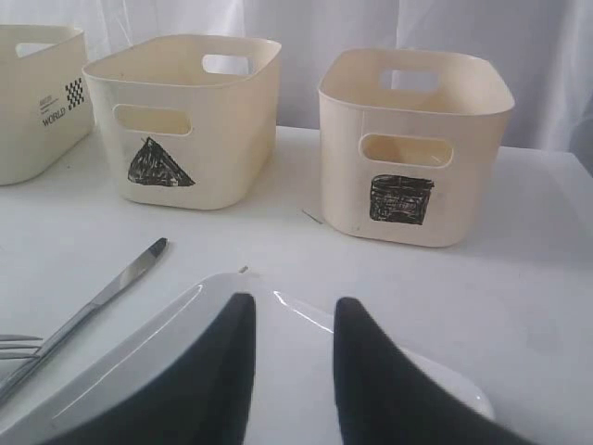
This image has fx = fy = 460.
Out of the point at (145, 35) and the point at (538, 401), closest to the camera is the point at (538, 401).
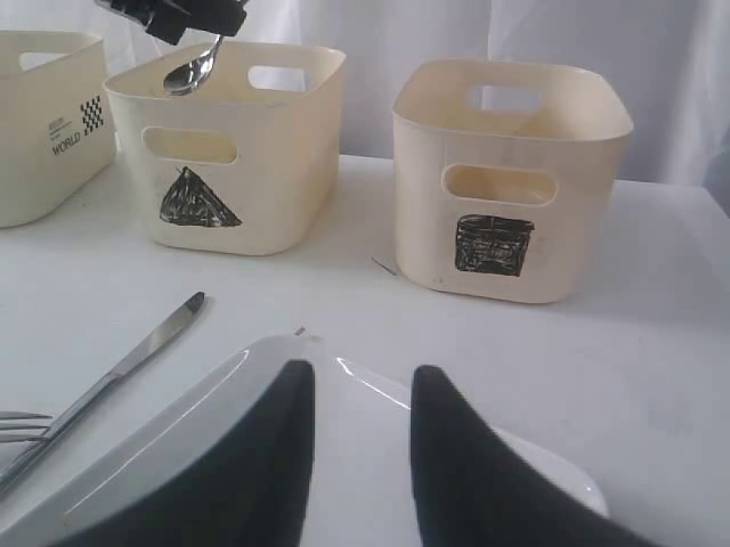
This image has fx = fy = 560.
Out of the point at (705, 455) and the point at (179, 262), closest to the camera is the point at (705, 455).
